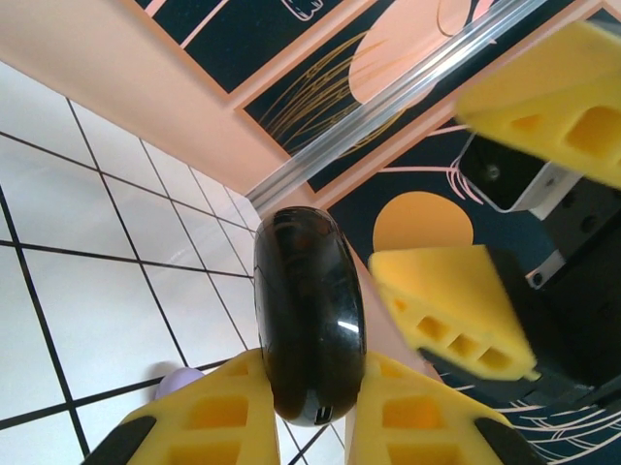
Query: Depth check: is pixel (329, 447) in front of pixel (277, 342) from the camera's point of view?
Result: no
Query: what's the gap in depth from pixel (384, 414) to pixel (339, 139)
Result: 0.704 meters
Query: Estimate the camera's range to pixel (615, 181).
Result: 0.087 meters
